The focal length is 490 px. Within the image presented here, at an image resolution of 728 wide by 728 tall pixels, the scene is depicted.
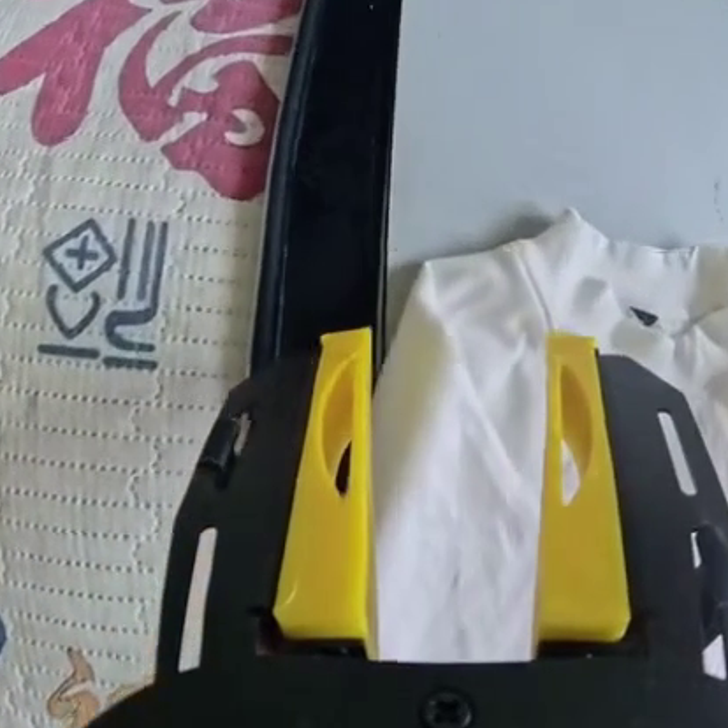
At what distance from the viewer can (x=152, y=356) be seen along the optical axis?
9.73 inches

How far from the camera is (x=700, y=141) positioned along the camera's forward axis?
39.2cm

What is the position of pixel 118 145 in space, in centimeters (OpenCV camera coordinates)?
(-14.7, -12.1, 25.5)

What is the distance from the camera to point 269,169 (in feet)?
0.885

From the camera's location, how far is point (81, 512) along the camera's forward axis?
0.756ft

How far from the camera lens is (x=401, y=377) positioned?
0.265 m

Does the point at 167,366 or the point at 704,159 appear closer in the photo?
the point at 167,366

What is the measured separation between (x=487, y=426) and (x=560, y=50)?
327 millimetres

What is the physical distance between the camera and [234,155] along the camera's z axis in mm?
269

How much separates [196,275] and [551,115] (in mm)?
285

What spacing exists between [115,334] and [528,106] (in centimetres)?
32.0

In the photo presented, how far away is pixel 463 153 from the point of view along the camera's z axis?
307mm

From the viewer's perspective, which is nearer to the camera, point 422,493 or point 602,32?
point 422,493

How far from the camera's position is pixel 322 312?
0.265 metres

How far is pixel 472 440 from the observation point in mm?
281

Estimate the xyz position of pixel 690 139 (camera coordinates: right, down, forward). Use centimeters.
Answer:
(31.7, -22.4, 38.7)

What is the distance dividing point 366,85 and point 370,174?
67 mm

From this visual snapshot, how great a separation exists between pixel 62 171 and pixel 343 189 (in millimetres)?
166

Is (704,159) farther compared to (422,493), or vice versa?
(704,159)

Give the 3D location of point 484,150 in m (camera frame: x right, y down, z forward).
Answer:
(0.079, -0.146, 0.312)

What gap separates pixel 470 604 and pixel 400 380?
13.8cm
